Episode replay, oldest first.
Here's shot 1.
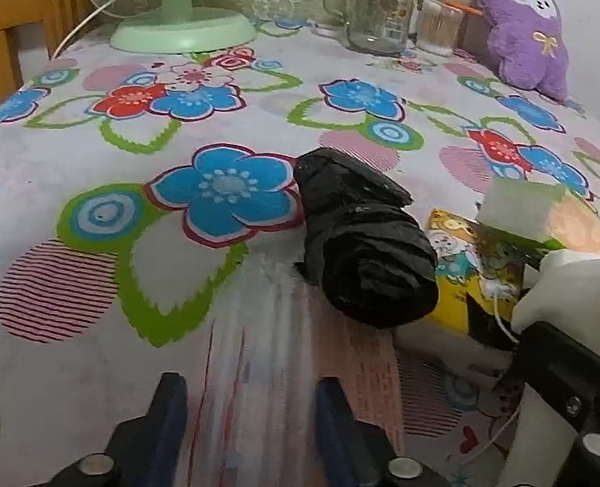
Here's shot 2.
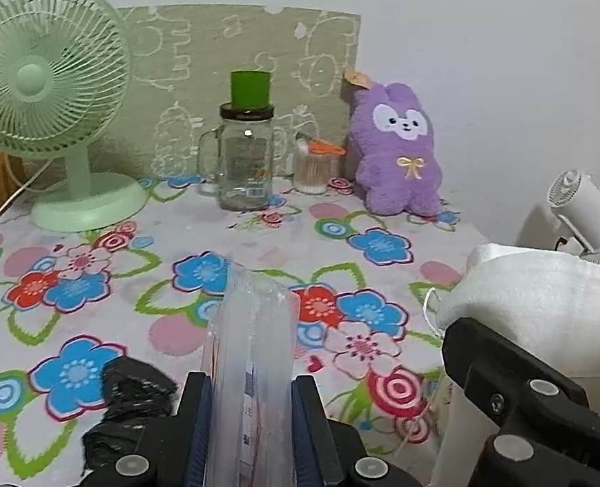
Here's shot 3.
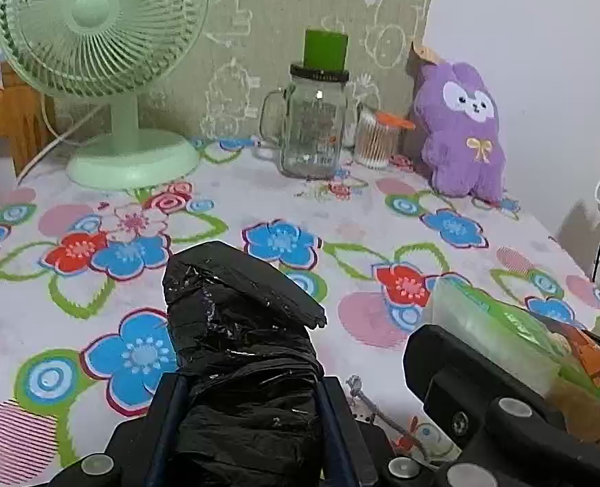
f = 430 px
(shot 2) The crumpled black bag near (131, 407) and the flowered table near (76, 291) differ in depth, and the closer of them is the crumpled black bag.
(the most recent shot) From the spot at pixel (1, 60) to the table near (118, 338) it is 52.7 cm.
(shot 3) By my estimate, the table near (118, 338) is 27.0 cm from the camera.
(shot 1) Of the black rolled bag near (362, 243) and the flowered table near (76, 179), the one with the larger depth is the flowered table.
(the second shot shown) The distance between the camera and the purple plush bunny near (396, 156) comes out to 59.7 cm.
